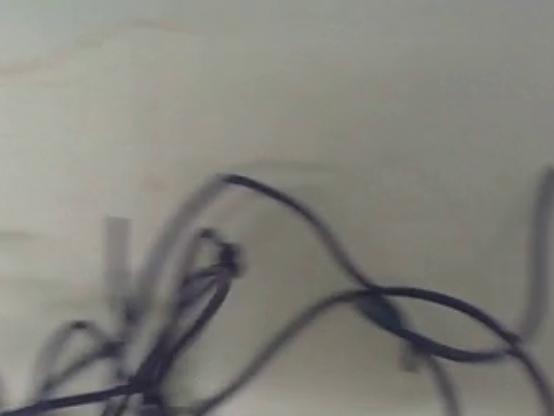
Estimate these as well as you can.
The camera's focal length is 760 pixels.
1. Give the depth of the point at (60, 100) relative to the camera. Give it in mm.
163 mm
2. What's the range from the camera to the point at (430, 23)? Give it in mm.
164 mm
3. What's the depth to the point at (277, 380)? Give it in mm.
161 mm
